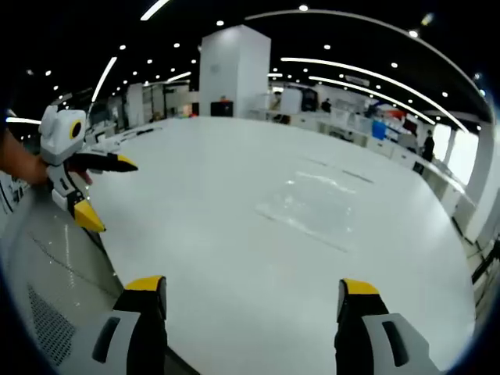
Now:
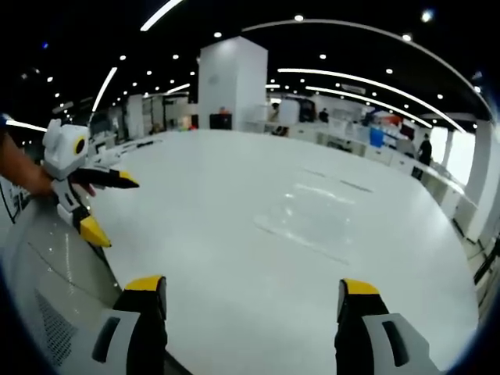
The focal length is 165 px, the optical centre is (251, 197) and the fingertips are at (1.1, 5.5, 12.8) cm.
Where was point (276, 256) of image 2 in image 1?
[277, 244]
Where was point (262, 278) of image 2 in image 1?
[262, 267]
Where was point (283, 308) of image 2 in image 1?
[285, 300]
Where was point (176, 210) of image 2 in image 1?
[175, 196]
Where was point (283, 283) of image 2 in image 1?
[284, 273]
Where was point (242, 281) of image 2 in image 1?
[243, 271]
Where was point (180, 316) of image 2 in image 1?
[180, 308]
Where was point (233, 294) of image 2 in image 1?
[233, 285]
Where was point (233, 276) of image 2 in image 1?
[233, 266]
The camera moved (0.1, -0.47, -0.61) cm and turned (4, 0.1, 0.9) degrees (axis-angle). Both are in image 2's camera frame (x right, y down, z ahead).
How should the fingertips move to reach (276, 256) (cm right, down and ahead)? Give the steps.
Same point in image 1: (277, 244)
Lens distortion: small
Without the rotation = (277, 244) rotated by (-4, -0.1, -0.9) degrees = (278, 256)
Disparity in x = 278 - 276 = 2 px, too small to triangulate
Depth by eye: about 22.9 cm
Right of the camera: about 3.7 cm
Down from the camera: about 8.6 cm
From the fingertips = (right, down, depth) - fingertips = (3.7, 8.6, 22.9) - (1.1, 5.5, 12.8) = (2.6, 3.1, 10.1) cm
Between the fingers? no
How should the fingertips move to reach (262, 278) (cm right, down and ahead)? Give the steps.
Same point in image 1: (262, 267)
Lens distortion: small
Without the rotation = (262, 267) rotated by (-4, -0.1, -0.9) degrees = (263, 281)
Disparity in y = 281 - 278 = 3 px, too small to triangulate
Depth by eye: about 19.6 cm
Right of the camera: about 1.4 cm
Down from the camera: about 10.5 cm
From the fingertips = (right, down, depth) - fingertips = (1.4, 10.5, 19.6) - (1.1, 5.5, 12.8) = (0.3, 5.0, 6.8) cm
Between the fingers? no
